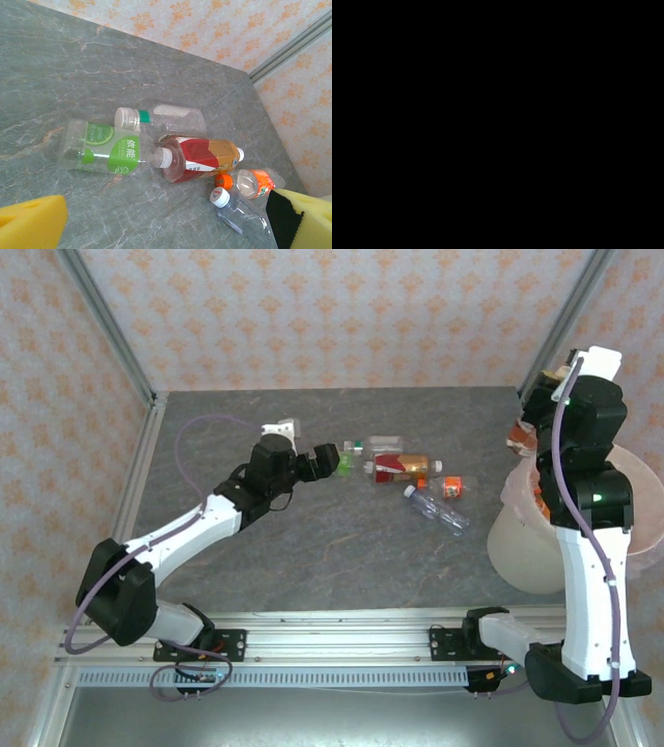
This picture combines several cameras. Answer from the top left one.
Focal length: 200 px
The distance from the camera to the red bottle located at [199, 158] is 32.2 cm.
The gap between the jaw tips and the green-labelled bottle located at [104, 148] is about 17.9 cm.
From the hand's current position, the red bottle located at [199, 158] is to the right.
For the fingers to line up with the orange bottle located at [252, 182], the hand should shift 16.5 cm to the right.
